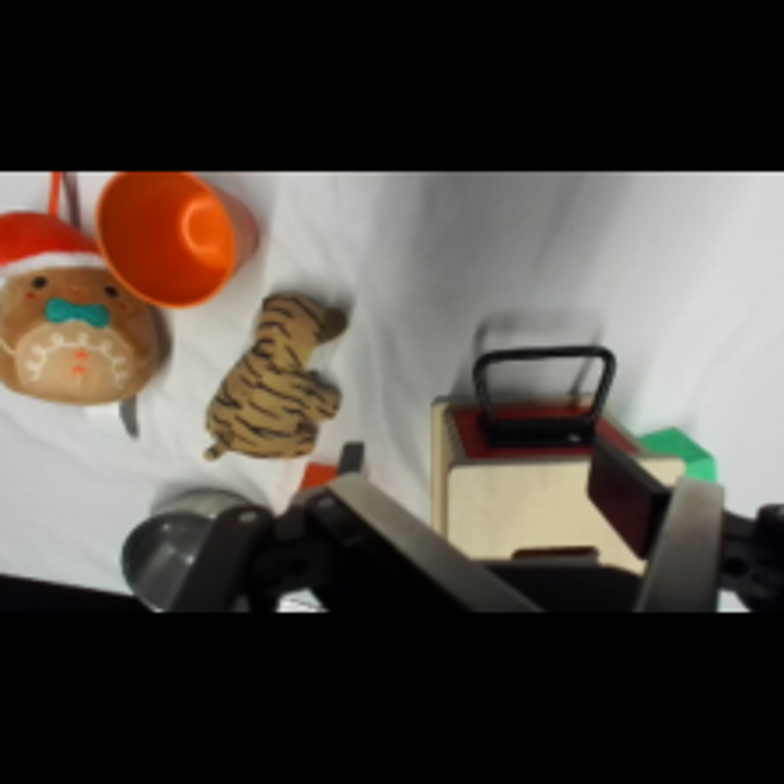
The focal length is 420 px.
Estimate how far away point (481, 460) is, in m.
0.274
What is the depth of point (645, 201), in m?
0.307
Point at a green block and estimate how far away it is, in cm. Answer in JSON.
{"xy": [698, 460], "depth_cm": 33.6}
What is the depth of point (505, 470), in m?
0.268
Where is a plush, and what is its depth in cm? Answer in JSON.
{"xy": [271, 407], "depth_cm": 29.9}
